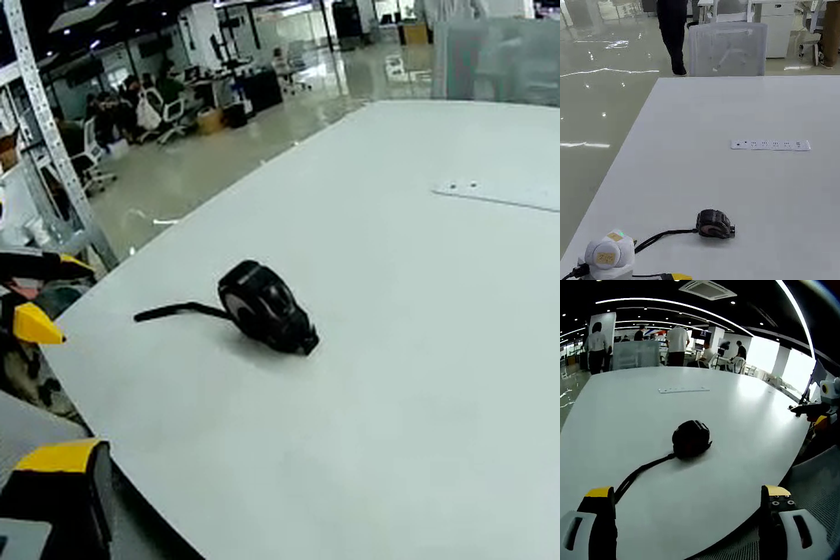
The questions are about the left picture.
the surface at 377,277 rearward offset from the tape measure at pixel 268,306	7.6 centimetres.
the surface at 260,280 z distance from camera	38.1 centimetres.
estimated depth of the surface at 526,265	38.5 centimetres.
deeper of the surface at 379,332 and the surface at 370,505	The surface at 379,332.
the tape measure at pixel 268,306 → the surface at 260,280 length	2.6 centimetres.
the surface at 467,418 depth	27.6 centimetres.
